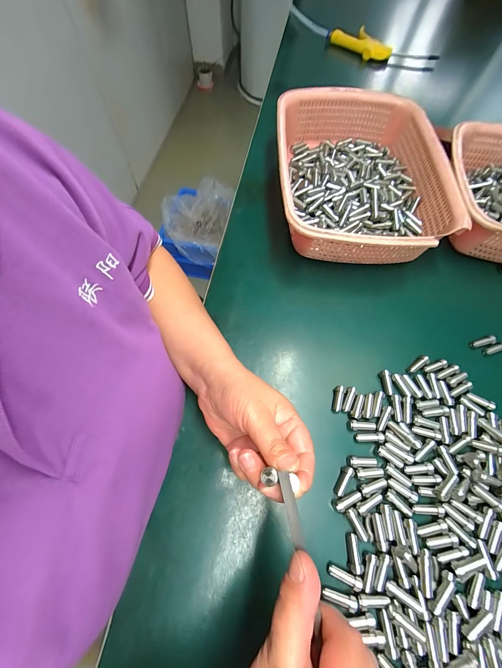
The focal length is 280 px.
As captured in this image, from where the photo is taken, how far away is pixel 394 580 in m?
0.231

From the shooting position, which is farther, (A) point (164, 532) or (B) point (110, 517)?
(A) point (164, 532)

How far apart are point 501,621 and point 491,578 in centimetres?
2.9

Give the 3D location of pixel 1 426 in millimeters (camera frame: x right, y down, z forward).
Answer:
(-124, 46, 140)

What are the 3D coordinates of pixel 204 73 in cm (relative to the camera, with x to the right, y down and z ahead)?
(-33.5, -190.0, 204.2)

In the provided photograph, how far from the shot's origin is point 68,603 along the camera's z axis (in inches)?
6.51

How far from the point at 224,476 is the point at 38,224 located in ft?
0.796

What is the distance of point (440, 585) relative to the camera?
0.744 ft

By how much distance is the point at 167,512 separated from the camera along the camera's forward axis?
24.9cm

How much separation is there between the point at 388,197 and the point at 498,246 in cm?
14.8

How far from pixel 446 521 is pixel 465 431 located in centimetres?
8.8

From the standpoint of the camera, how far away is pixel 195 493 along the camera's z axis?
0.838 ft

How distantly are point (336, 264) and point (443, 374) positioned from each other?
18.0cm

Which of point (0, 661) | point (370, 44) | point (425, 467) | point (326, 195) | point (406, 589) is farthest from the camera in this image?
point (370, 44)

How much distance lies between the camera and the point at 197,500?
253 mm

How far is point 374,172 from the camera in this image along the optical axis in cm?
40.8

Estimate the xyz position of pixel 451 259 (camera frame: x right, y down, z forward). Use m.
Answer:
(0.275, -0.102, 0.385)

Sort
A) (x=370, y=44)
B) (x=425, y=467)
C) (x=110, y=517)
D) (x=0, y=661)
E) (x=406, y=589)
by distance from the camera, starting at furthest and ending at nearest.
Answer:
(x=370, y=44) → (x=425, y=467) → (x=406, y=589) → (x=110, y=517) → (x=0, y=661)

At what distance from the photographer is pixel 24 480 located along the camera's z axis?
161 mm

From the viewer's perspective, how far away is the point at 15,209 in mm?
154

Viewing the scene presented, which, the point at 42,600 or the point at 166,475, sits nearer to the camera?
the point at 42,600

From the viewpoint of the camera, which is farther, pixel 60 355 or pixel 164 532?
pixel 164 532

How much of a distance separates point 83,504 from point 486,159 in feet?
2.136
